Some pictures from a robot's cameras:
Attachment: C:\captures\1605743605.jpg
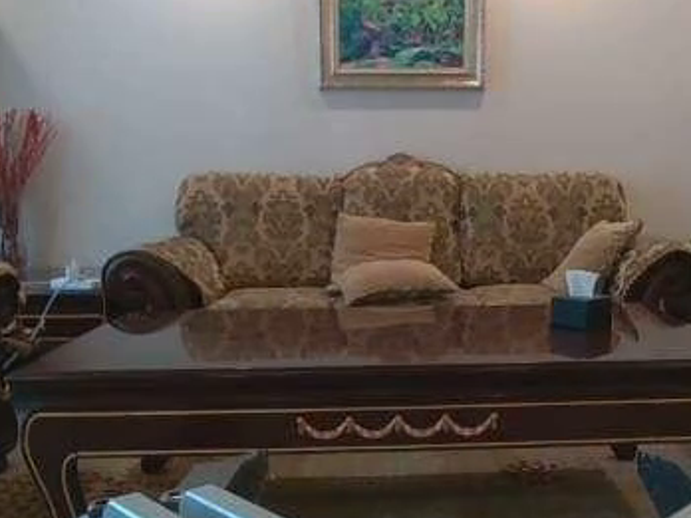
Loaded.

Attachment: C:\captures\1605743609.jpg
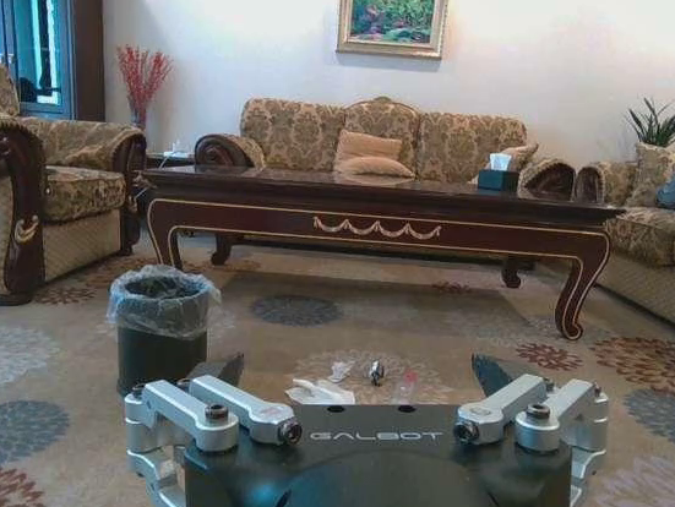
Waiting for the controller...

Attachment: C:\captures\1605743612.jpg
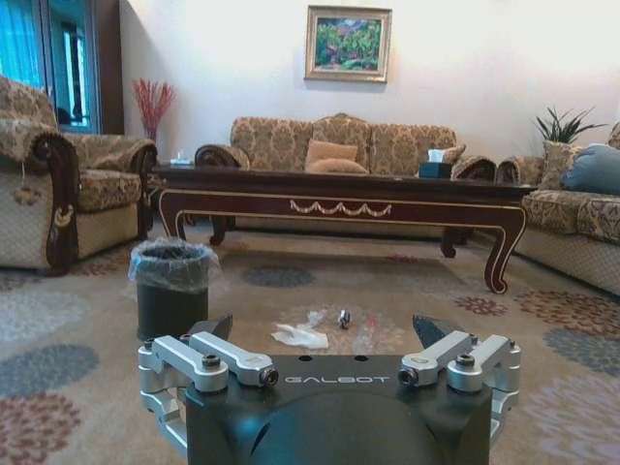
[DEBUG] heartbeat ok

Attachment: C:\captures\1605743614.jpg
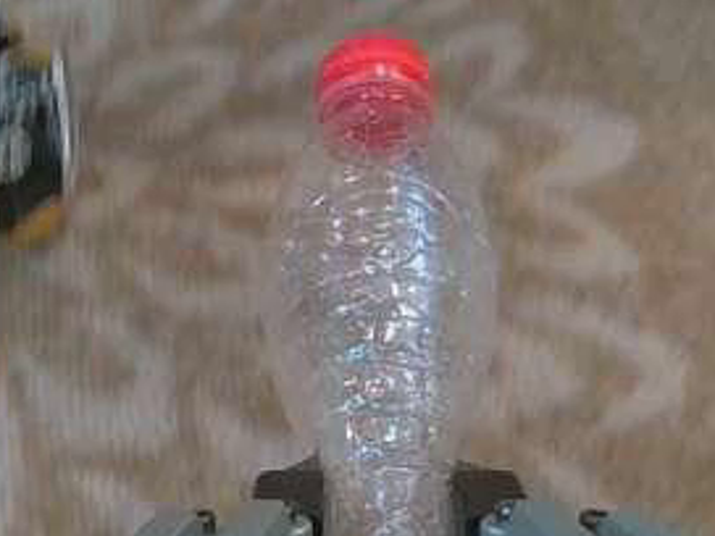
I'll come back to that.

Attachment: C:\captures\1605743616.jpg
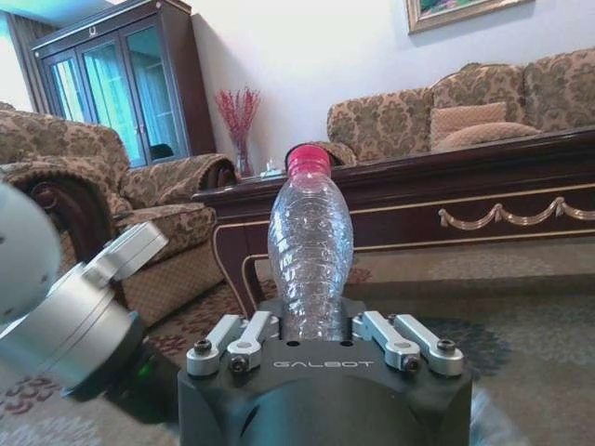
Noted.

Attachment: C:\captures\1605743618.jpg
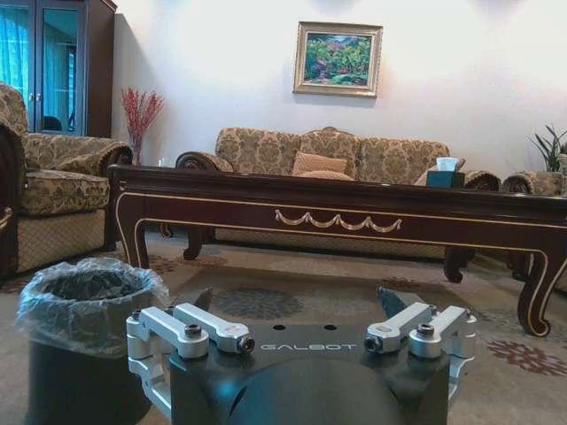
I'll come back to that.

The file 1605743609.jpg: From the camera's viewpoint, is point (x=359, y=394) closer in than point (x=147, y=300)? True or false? False
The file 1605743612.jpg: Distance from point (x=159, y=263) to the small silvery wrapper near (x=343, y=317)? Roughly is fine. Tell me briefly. Looks like 2 ft.
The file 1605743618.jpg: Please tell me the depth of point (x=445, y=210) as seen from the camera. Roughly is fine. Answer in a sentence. Point (x=445, y=210) sits about 4 ft away.
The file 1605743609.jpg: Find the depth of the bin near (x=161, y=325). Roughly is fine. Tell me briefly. Roughly 4 ft from the viewpoint.
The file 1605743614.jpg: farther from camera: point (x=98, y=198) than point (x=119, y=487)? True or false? True
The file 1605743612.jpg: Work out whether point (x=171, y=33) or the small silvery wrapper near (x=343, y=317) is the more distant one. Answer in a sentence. That would be point (x=171, y=33).
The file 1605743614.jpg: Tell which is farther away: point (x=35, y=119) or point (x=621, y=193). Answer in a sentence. Point (x=621, y=193) is deeper.
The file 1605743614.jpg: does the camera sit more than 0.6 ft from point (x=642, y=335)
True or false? True
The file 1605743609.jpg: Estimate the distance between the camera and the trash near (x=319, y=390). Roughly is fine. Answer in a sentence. The camera is 4 ft from the trash near (x=319, y=390).
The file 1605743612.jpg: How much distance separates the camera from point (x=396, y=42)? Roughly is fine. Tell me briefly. Approximately 12 ft.
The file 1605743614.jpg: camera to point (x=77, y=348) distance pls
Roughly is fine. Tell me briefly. Somewhere near 1 ft.
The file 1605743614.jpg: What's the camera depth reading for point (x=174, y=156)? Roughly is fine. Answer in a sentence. The depth is 1 ft.
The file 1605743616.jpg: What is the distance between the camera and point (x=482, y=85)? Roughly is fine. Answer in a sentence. Its depth is about 8 ft.
